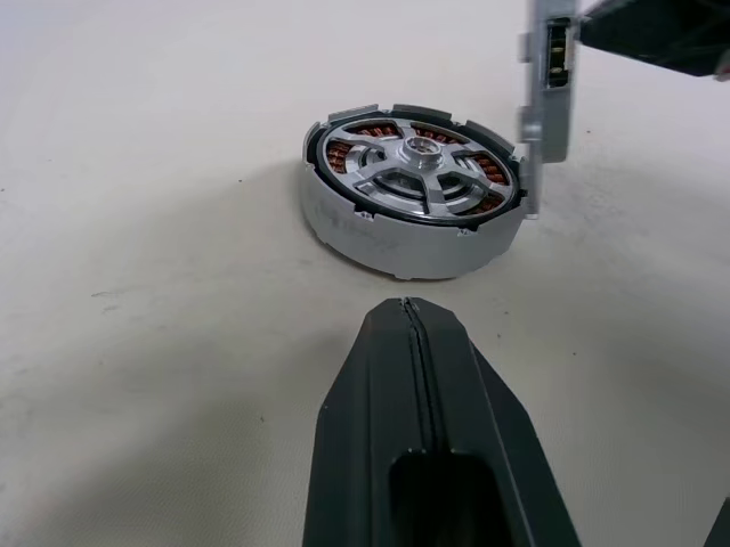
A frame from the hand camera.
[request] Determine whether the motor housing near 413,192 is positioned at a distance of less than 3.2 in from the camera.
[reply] Nope.
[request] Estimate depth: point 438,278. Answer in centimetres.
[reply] 16.7 cm.
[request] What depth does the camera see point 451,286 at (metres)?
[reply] 0.165 m.
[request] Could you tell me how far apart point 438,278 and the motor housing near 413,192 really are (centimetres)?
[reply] 3.3 cm.
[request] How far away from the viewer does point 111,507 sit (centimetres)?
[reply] 10.0 cm.
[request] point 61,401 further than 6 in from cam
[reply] Nope.
